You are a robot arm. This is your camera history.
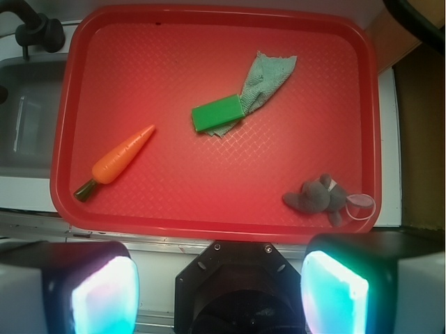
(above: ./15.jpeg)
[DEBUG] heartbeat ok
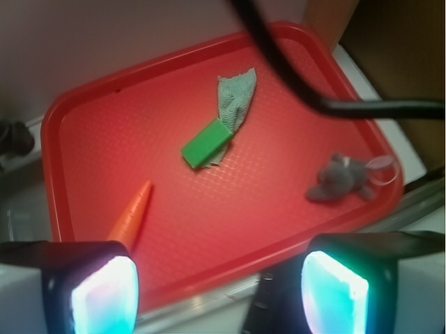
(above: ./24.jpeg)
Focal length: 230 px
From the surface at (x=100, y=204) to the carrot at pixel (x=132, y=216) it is 5.8 cm.
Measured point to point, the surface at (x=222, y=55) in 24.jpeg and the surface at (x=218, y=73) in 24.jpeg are 3.2 cm apart.
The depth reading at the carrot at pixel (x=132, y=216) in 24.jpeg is 26.4 cm.
